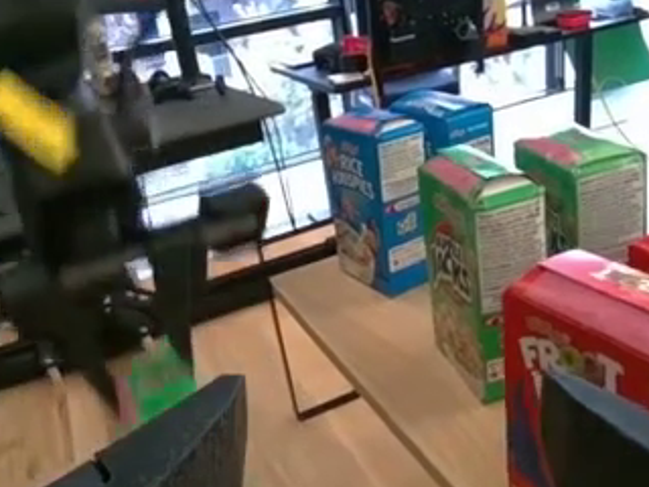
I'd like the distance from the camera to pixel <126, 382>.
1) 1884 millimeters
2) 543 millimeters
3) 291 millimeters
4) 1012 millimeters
3)
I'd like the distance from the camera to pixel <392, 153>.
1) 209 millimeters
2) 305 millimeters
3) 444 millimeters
3)
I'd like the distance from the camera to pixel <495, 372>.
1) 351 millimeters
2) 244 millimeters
1)
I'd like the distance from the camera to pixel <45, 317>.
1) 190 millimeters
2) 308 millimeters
2)
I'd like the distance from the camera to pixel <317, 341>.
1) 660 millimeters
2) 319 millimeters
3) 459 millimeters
3)
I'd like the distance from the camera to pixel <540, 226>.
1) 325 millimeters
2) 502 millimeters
1)
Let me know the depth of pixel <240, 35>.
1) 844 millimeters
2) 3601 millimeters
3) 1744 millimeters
2)
